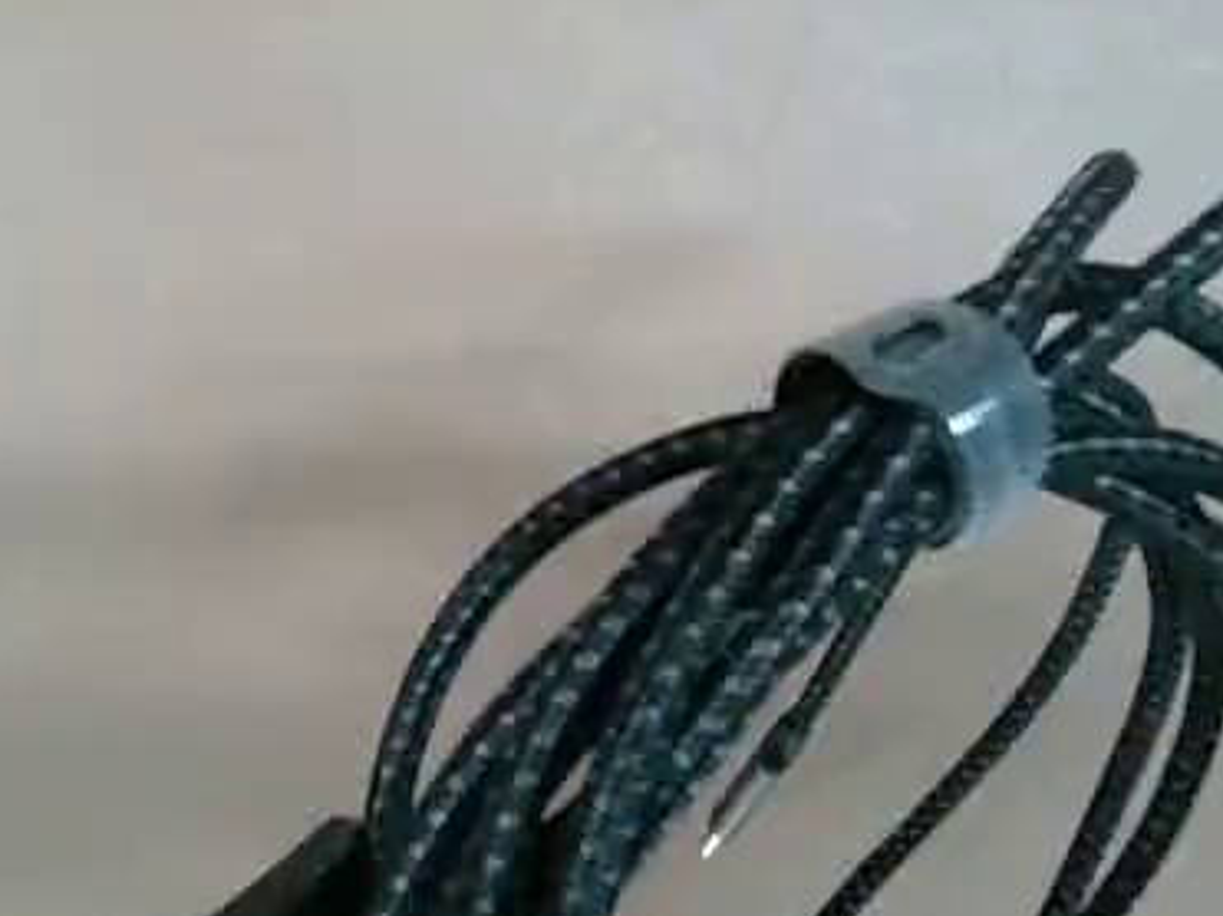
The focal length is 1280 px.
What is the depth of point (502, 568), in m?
0.149
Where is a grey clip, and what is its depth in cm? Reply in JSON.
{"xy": [931, 387], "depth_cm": 11.9}
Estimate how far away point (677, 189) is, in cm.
31.3
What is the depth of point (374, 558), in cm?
31.8
